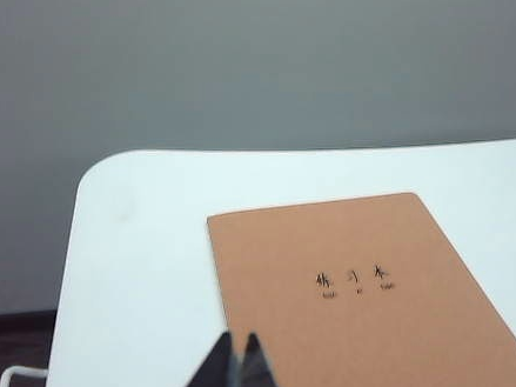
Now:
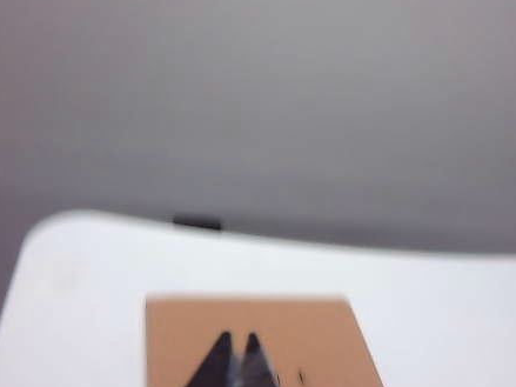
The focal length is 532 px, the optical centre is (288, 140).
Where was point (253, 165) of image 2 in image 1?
[300, 96]
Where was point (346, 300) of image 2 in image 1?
[414, 194]
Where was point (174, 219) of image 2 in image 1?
hidden
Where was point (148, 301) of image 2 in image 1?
[209, 221]
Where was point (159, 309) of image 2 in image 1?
[219, 224]
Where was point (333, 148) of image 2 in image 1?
[381, 64]
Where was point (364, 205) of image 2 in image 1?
[424, 120]
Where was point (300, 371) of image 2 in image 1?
[376, 265]
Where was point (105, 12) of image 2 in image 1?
out of view
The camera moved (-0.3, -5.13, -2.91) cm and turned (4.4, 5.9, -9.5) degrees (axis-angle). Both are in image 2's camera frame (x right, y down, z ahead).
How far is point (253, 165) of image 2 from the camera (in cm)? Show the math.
Same point in image 1: (300, 96)
Lens distortion: small
Corrected for the turn = (300, 96) rotated by (-4.4, -5.9, 9.5) degrees = (249, 135)
Shift in y = 135 − 165 = -30 px
Pixels from centre = 135 − 140 = -5 px
Depth = (focal length × move down − pixels from centre × move ahead) / shift = (532 × (-5.13) − (-5) × (-2.91)) / (-30) = (-2729.16 − 14.55) / (-30) = -2743.71 / (-30) = 91.5 cm
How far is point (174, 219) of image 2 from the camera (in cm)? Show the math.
Same point in image 1: hidden, so can't triangulate
Estimated depth ≈ 94.0 cm
